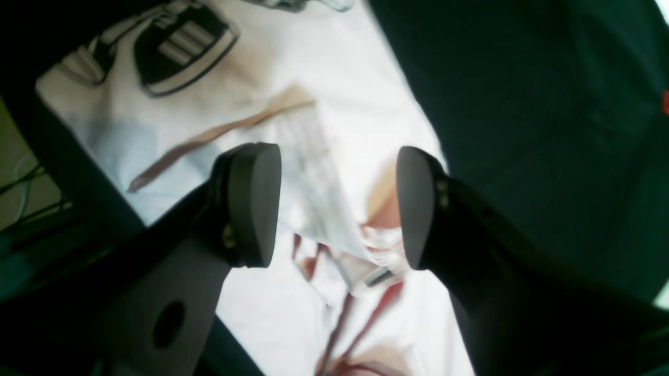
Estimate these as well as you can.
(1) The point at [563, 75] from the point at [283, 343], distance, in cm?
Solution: 37.8 centimeters
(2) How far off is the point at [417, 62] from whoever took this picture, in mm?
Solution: 246 millimeters
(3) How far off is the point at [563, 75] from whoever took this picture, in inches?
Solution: 11.4 inches
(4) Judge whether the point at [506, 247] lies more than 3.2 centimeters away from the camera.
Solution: yes
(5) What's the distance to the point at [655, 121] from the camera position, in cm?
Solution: 33.9 centimeters
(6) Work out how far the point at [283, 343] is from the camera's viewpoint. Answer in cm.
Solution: 25.3 centimeters
